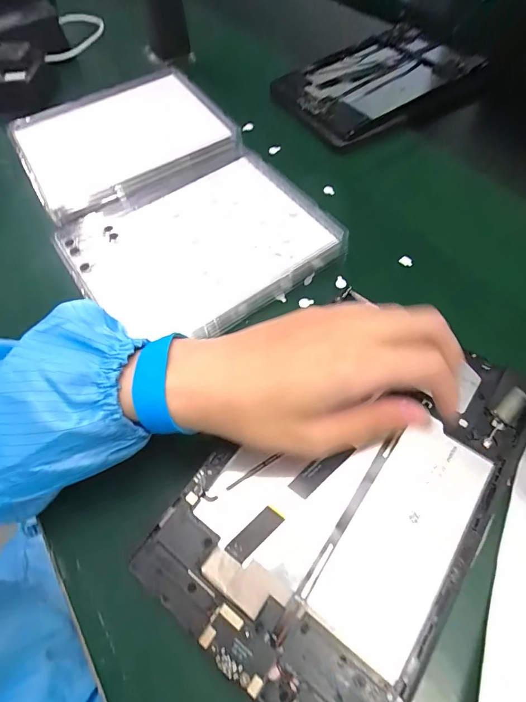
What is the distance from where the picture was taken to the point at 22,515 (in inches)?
9.02

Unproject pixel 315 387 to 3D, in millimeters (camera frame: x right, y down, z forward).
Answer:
(25, 17, 176)

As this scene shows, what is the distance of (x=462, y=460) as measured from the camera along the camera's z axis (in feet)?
0.76

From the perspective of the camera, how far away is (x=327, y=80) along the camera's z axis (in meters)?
0.47

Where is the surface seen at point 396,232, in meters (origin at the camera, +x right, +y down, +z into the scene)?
(0.175, -0.154, 0.488)

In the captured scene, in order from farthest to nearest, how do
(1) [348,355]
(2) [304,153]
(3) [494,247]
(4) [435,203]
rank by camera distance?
1. (3) [494,247]
2. (4) [435,203]
3. (2) [304,153]
4. (1) [348,355]

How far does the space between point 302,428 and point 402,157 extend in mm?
391

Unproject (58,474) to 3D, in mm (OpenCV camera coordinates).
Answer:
(-109, 66, 200)

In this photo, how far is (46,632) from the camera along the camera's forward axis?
0.30 meters

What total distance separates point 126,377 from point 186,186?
0.810 ft

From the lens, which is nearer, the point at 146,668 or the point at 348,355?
the point at 348,355

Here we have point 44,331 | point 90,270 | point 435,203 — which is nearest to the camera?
point 44,331

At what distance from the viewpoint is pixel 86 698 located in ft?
0.82

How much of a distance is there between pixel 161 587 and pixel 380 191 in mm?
442

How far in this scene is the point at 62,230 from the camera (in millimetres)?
341

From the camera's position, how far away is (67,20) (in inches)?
20.42

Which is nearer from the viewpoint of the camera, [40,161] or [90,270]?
[90,270]

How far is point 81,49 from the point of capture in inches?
19.27

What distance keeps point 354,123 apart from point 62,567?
1.605 feet

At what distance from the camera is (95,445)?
203mm

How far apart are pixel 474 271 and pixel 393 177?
0.21 metres

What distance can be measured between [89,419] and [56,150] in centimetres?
45.0

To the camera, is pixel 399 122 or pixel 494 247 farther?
pixel 494 247
